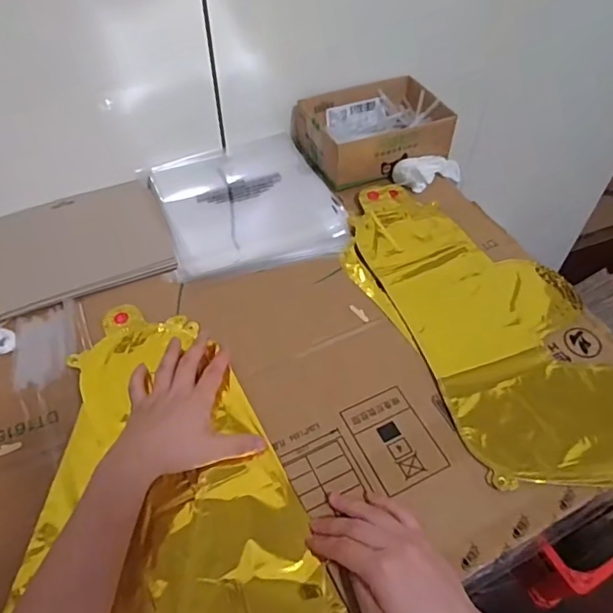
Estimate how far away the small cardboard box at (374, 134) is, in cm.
71.0
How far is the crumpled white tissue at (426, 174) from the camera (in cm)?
69.8
